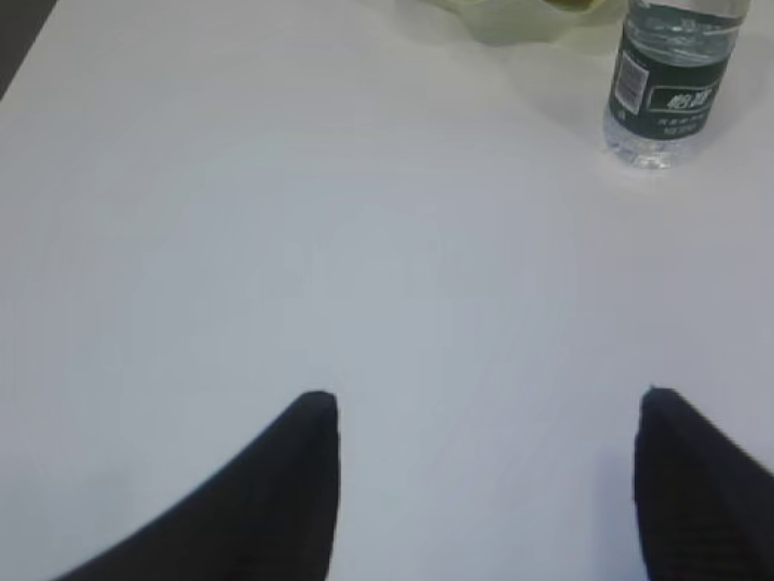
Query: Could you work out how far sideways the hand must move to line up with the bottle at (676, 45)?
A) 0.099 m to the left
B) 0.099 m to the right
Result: B)
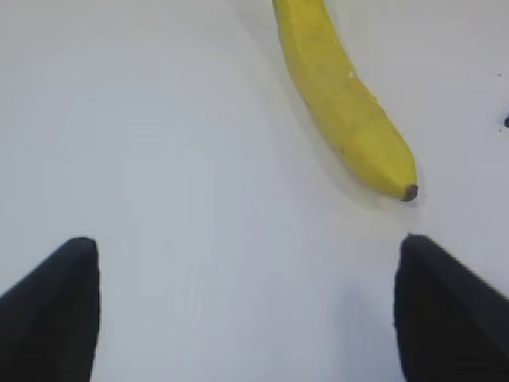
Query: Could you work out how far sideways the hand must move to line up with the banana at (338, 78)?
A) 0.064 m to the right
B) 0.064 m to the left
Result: A)
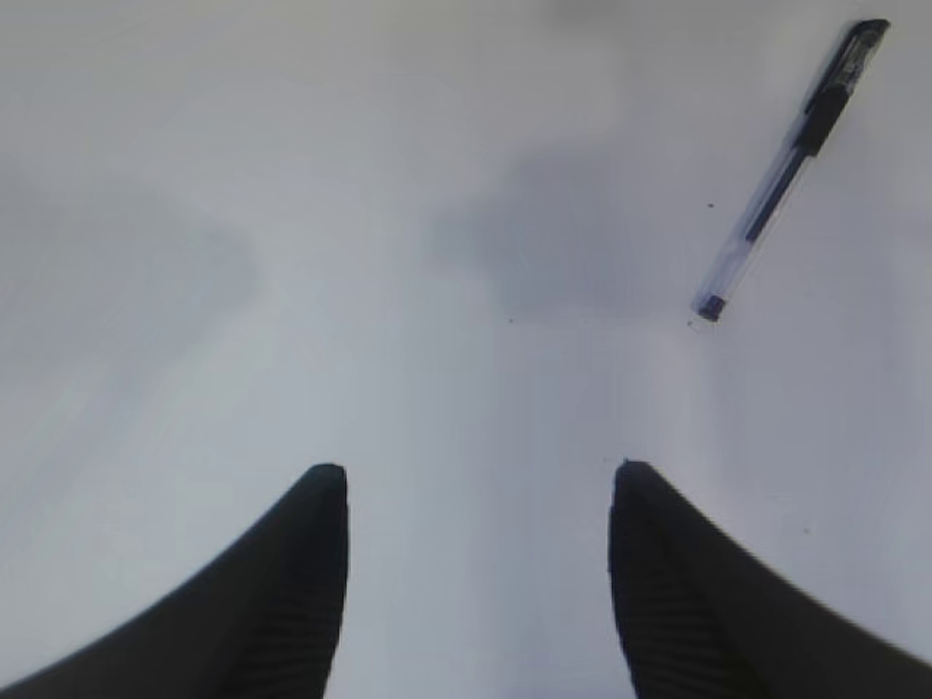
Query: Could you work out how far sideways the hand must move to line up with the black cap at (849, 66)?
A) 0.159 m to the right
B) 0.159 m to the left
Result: A)
